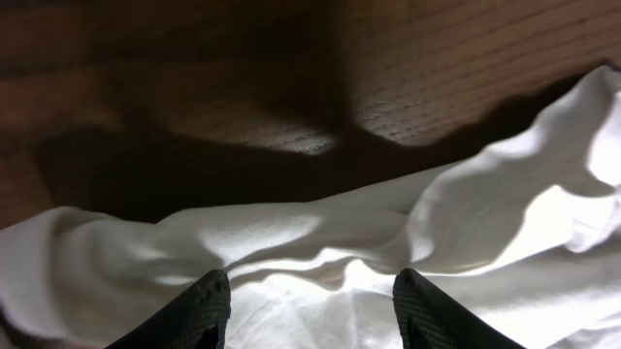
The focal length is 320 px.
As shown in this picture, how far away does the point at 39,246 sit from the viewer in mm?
89

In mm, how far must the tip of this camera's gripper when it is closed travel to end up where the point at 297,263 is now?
10

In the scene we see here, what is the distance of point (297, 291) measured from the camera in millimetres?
110

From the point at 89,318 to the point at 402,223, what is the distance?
0.334ft

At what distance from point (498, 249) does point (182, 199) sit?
0.345ft

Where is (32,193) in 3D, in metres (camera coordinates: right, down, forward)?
(-0.089, 0.006, 0.099)

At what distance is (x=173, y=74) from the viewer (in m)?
0.09

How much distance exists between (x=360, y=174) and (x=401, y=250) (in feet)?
0.09

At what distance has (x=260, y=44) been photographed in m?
0.08

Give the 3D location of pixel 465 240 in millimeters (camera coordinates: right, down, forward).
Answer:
(50, 22, 103)

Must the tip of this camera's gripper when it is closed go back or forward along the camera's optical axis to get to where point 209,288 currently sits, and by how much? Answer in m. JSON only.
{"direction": "back", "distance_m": 0.017}

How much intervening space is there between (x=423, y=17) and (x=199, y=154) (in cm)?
7.6

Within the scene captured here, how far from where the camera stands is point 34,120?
8.8 cm

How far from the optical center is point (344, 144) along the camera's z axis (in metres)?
0.10

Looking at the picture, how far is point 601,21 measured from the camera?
0.295 ft

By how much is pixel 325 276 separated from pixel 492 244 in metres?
0.06

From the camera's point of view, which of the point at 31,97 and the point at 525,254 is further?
the point at 525,254

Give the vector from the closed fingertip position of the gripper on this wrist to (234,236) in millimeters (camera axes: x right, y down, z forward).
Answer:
(-24, -14, 4)

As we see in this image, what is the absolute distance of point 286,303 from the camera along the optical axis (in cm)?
11.3

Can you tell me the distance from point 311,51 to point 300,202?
50 mm

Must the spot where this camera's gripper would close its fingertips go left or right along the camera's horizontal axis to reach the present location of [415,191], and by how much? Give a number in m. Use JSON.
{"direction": "right", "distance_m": 0.035}

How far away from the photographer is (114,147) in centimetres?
9.4

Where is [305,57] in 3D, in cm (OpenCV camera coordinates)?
(-0.2, -3.2, 8.7)
